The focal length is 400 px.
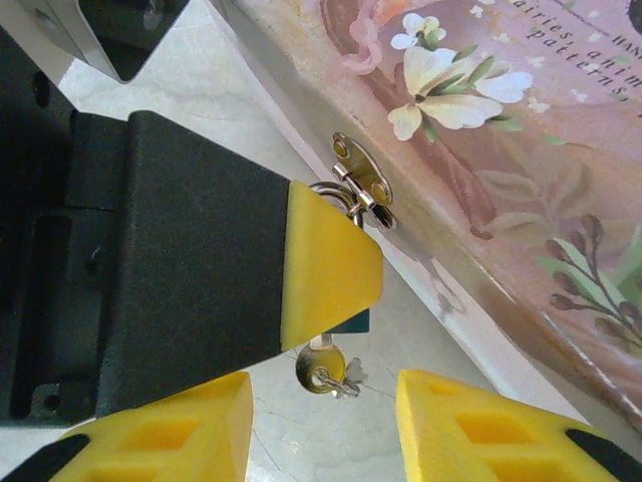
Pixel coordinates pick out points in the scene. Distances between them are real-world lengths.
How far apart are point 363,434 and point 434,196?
0.442 ft

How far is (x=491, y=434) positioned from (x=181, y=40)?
0.956ft

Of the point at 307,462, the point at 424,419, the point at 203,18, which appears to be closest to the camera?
the point at 424,419

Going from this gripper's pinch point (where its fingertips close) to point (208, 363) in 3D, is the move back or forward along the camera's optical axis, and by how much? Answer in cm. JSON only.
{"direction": "back", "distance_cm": 2.0}

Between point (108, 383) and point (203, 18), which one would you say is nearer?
point (108, 383)

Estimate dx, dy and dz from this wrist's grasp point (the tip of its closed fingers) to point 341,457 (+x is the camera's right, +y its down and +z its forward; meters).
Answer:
(0.010, 0.063, 0.086)

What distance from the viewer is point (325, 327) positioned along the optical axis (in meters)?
0.082

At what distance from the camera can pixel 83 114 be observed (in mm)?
78

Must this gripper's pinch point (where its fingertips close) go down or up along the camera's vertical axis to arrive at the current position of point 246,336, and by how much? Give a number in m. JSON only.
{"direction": "up", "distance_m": 0.017}

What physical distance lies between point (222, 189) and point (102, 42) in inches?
2.35

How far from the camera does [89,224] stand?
0.247 ft

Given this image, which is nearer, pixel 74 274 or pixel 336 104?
pixel 74 274

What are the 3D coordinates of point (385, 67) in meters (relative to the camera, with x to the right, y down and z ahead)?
(0.018, -0.044, 0.099)

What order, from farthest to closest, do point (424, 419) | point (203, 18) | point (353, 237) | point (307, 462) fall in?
point (203, 18), point (307, 462), point (353, 237), point (424, 419)

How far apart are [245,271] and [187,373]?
2.1cm

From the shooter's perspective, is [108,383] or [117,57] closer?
[108,383]

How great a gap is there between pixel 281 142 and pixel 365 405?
0.147 m

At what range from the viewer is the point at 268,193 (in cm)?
7.9

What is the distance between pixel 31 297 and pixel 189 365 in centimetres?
3.3

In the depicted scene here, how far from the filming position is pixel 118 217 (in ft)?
0.244

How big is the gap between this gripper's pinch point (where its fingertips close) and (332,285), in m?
0.027

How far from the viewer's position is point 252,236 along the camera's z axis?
7.7cm

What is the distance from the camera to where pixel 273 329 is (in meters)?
0.076

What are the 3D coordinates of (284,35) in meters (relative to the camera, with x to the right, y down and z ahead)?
(-0.009, -0.056, 0.106)

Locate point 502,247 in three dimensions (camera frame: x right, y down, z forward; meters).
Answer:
(0.038, 0.001, 0.080)

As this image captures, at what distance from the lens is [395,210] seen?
104 millimetres

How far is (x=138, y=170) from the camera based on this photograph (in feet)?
0.241
